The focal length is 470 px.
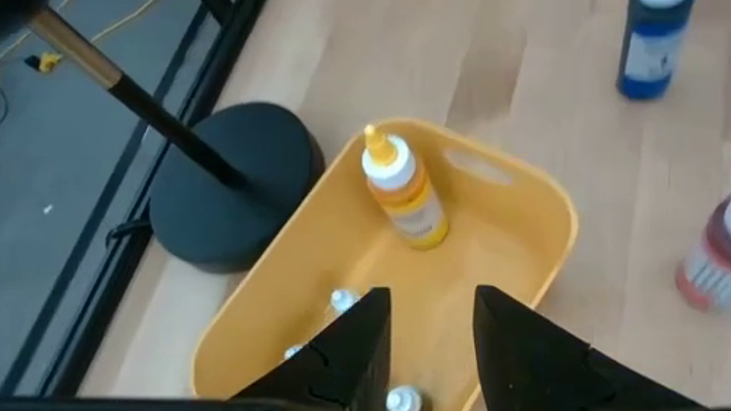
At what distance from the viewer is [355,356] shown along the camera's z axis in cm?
7.1

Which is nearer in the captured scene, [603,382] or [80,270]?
[603,382]

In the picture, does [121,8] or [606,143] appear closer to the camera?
[606,143]

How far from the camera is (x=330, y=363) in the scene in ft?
0.22

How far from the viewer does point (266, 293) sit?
0.938 ft

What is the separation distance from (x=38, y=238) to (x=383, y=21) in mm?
1793

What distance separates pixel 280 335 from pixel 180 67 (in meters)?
1.89

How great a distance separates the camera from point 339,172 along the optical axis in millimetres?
294

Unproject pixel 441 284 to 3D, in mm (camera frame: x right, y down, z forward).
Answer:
(51, 53, 313)

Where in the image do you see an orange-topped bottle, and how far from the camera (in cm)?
(401,198), 26.8 cm

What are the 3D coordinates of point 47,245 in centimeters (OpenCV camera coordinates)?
(-113.0, 14.5, 171.9)

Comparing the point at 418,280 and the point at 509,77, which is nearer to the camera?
the point at 418,280

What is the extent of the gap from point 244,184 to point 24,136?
219.1cm

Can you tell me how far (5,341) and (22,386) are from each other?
203mm

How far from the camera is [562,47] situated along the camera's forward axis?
1.218 feet

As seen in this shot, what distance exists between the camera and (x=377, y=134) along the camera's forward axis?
0.24 m

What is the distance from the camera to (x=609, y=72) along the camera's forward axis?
1.140 ft

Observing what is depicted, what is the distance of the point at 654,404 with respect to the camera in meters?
0.06
